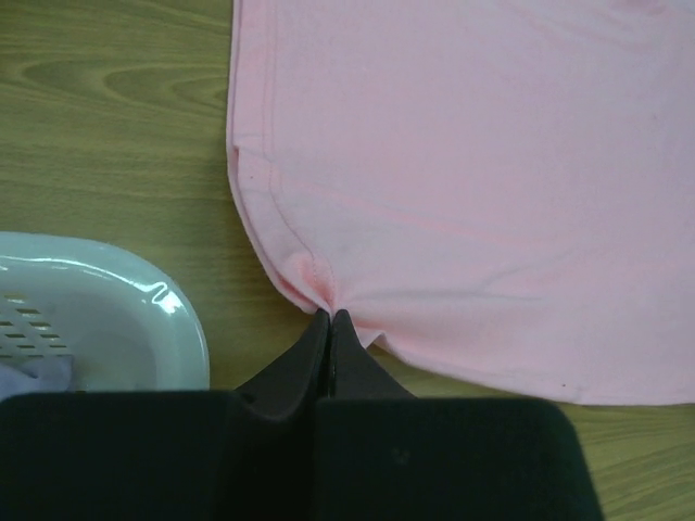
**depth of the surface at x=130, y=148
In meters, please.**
~0.225 meters.

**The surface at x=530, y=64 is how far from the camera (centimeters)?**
~35.4 centimeters.

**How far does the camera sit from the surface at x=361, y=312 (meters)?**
~0.239 meters.

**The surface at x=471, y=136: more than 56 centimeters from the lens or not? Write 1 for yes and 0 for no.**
0

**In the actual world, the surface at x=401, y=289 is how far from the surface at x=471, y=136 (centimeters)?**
~13.7 centimeters.

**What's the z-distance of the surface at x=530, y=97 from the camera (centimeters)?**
~34.5 centimeters.

